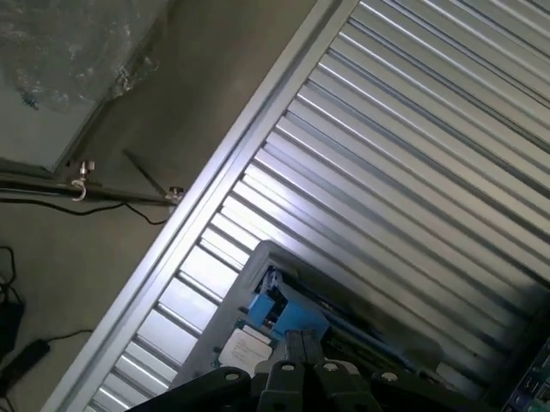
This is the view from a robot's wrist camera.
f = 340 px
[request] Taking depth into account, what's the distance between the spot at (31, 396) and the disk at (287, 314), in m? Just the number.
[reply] 1.436
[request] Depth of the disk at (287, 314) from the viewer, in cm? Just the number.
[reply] 18.3
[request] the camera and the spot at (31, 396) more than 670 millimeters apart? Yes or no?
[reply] Yes
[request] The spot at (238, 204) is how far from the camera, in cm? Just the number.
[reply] 34.8
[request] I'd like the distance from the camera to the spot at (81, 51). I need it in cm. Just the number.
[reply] 101.3
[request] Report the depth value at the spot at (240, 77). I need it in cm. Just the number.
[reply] 121.0
